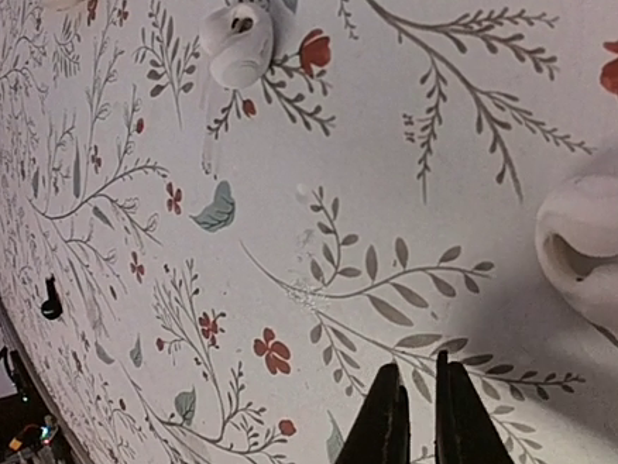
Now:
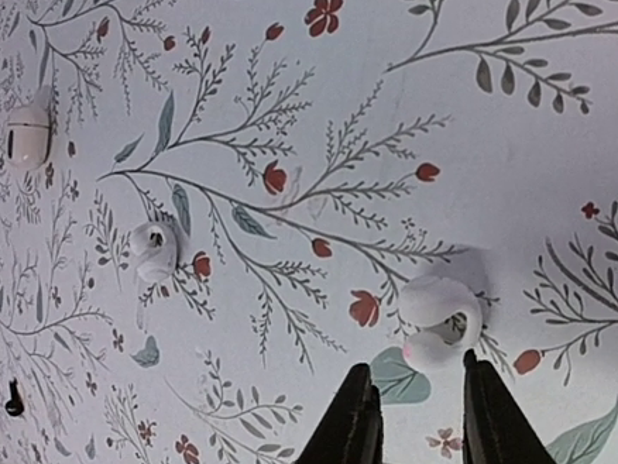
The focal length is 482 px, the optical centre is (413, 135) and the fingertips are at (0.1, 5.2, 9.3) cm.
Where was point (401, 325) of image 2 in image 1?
out of view
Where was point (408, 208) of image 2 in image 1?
out of view
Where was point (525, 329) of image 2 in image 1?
out of view
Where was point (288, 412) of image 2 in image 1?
[463, 276]
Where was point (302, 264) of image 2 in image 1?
[509, 11]
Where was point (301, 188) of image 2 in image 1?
out of view
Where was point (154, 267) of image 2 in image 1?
[238, 57]
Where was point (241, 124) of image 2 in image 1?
out of view
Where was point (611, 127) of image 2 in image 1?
out of view
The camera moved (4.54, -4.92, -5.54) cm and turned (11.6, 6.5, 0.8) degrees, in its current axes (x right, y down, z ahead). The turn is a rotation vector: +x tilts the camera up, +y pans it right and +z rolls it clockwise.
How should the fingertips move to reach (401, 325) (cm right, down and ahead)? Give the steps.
In image 1: out of view, so can't triangulate
Depth by eye: about 13.7 cm
Right of the camera: about -0.4 cm
Down from the camera: about 5.7 cm
Offset = (right, down, depth) - fingertips = (-0.4, 5.7, 13.7) - (0.1, 5.2, 9.3) = (-0.5, 0.5, 4.4) cm
If I closed now, would that point be between the fingertips? no
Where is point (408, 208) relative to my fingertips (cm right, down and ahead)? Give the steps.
In image 1: out of view, so can't triangulate
Depth by eye: about 14.1 cm
Right of the camera = (x - centre x) * depth / focal length = (408 - 413) * 14.1 / 482 = -0.1 cm
Down from the camera = (y - centre y) * depth / focal length = (208 - 135) * 14.1 / 482 = 2.1 cm
Offset = (right, down, depth) - fingertips = (-0.1, 2.1, 14.1) - (0.1, 5.2, 9.3) = (-0.2, -3.1, 4.8) cm
If I closed now, would that point be between the fingertips? no
